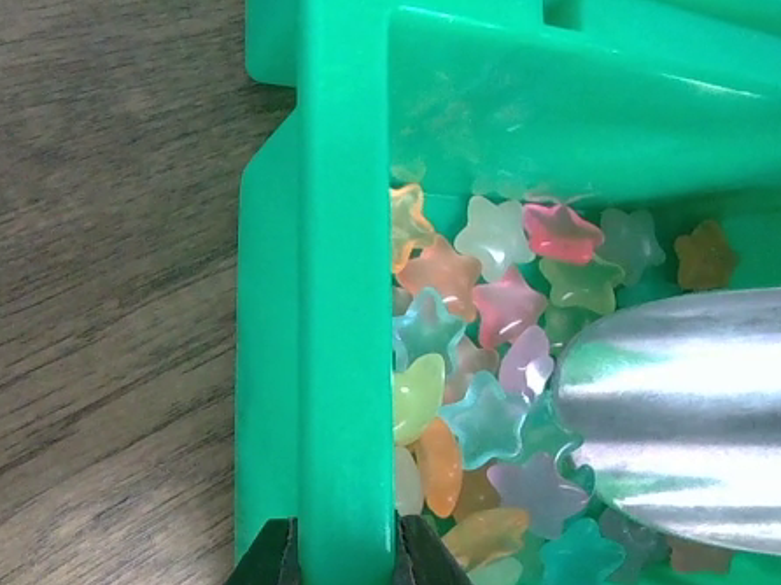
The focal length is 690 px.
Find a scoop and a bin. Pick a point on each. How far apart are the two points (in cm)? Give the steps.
Scoop: at (734, 414), depth ≈ 14.7 cm
Bin: at (459, 72), depth ≈ 10.1 cm
Difference across the image ≈ 8.9 cm
Depth difference = 14.7 − 10.1 = 4.6 cm
Distance = √(difference across the image² + depth difference²) = √(8.9² + 4.6²) = 10.0 cm
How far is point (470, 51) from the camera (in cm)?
9.4
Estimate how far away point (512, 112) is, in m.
0.119
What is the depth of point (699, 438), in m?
0.151
